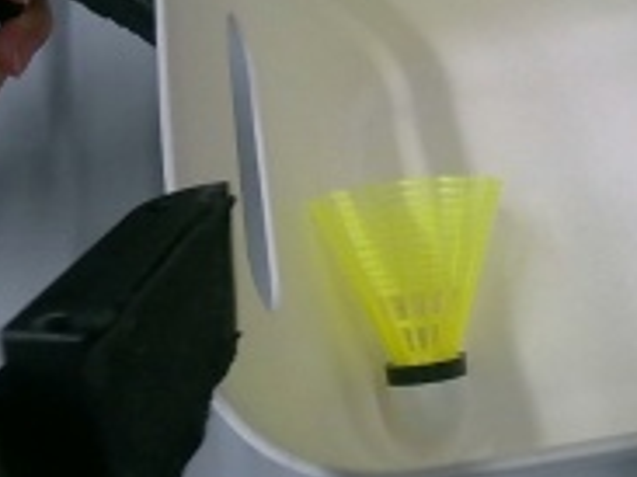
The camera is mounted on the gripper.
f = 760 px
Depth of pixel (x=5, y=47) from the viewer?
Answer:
~24 centimeters
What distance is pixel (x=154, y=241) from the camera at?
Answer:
~9 centimeters
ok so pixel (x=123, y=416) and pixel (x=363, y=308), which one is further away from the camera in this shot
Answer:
pixel (x=363, y=308)
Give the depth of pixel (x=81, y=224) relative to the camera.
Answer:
~32 centimeters
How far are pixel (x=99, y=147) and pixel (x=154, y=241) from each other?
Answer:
~26 centimeters
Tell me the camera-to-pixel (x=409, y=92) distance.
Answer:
~31 centimeters
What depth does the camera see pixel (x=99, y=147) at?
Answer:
~33 centimeters
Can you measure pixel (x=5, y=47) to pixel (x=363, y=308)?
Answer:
~13 centimeters
